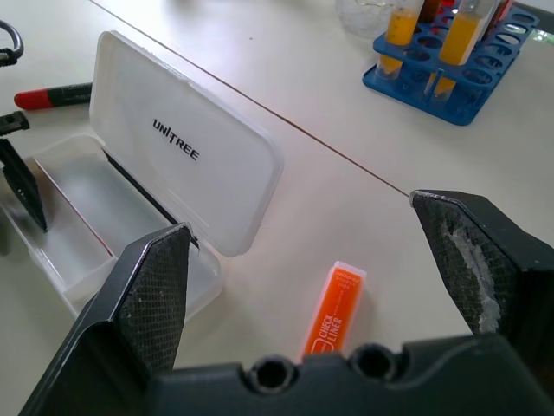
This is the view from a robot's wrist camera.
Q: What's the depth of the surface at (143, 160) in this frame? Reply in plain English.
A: About 25.8 centimeters from the camera.
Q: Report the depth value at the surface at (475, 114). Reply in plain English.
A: That's 36.9 centimeters.
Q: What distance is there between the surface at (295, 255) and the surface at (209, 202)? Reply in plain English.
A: Looks like 7.8 centimeters.
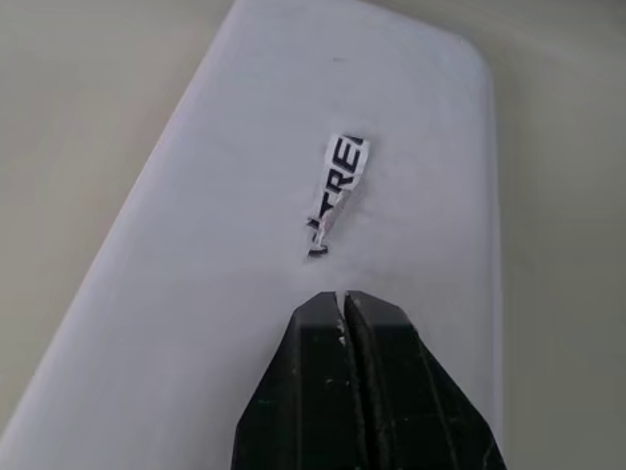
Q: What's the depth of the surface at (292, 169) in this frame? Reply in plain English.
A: About 12.3 centimeters from the camera.
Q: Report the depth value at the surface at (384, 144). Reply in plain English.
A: That's 13.5 centimeters.
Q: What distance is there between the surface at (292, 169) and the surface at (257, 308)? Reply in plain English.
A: Looks like 3.6 centimeters.
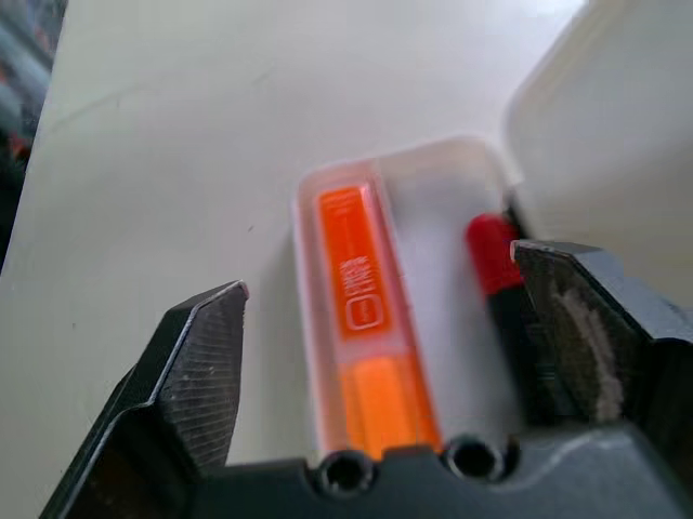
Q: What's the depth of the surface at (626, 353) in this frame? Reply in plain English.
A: About 6.4 centimeters from the camera.
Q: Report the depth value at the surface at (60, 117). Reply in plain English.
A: That's 26.1 centimeters.
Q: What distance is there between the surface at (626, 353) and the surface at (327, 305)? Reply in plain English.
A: Looks like 10.9 centimeters.
